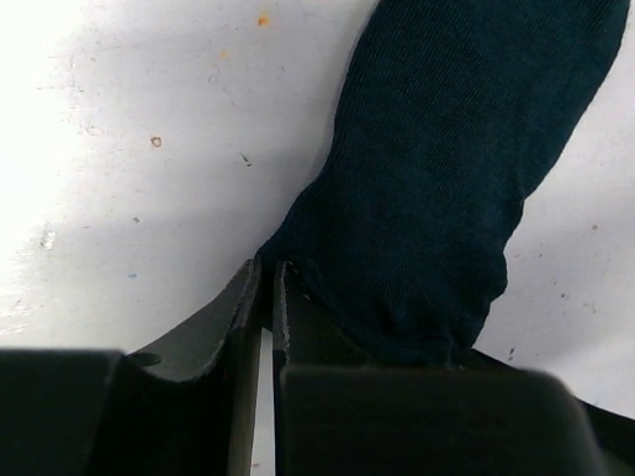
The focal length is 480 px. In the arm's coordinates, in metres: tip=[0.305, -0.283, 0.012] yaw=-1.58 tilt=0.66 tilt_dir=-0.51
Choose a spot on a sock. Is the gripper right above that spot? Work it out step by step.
Sock: pixel (488, 47)
Where the gripper would land: (265, 266)
Gap right in the image ≈ 0.069 m
Gap up in the image ≈ 0.067 m
Image right, in the arm's axes = (cos(yaw), sin(yaw)) = (cos(-1.58), sin(-1.58)) = (-0.009, -1.000)
Image up, in the arm's axes = (-sin(yaw), cos(yaw)) = (1.000, -0.009)
Move = gap right * image right + gap up * image up = 0.069 * (-0.009, -1.000) + 0.067 * (1.000, -0.009) = (0.066, -0.070) m
Goal = tip + move = (0.305, -0.283) + (0.066, -0.070) = (0.371, -0.353) m
Length of the move = sqrt(0.066^2 + (-0.070)^2) = 0.096 m
Lined up (within 0.02 m)? 0.096 >= 0.02, so no
